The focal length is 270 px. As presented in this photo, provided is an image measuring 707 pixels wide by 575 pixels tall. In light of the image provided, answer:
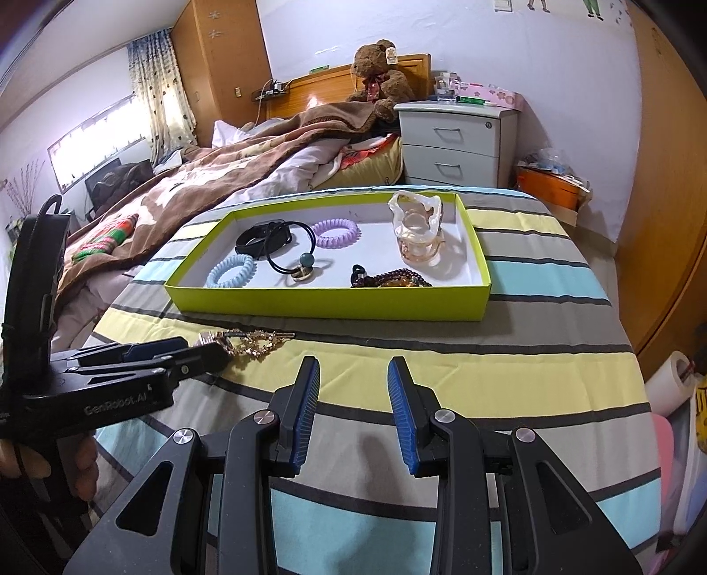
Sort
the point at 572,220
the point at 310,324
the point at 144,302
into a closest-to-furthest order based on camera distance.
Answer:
the point at 310,324, the point at 144,302, the point at 572,220

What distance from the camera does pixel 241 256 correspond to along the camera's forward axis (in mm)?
264

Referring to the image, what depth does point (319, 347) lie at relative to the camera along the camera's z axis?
7.16 inches

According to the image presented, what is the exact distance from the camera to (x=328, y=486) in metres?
0.114

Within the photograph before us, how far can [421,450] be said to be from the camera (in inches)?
2.69

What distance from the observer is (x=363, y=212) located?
0.289 m

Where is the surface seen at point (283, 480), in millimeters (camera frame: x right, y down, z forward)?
(-36, 97, 118)

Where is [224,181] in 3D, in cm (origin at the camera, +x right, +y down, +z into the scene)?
(-43.2, -39.3, 79.3)

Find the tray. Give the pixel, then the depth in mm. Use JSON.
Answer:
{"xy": [327, 305], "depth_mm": 186}

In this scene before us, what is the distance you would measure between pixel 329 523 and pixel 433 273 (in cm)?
19.2

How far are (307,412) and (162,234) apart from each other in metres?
0.649

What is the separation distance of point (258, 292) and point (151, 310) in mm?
169

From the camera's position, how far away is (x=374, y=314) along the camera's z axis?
0.185 m

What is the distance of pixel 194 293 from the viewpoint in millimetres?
204

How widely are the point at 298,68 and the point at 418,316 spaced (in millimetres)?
2161

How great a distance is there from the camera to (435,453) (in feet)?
0.220

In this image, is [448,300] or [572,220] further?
[572,220]

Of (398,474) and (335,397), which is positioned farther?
(335,397)
